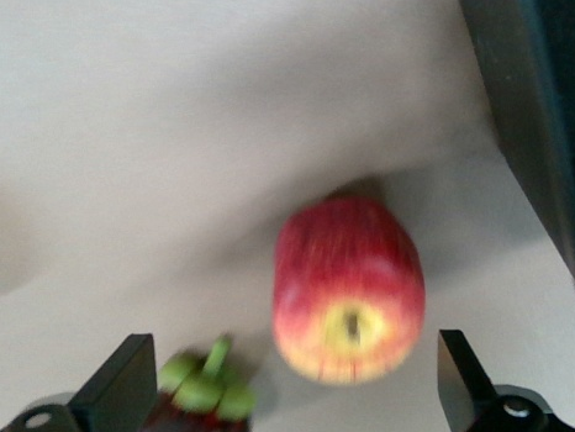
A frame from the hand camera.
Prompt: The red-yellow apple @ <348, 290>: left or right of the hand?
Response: Right.

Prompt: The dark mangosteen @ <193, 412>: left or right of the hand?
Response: Left.

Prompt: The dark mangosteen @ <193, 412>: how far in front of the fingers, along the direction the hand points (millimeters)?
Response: 68 millimeters.

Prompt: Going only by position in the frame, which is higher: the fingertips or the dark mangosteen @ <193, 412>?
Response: The fingertips.

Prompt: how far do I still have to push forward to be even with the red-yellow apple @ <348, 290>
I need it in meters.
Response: 0.017 meters.

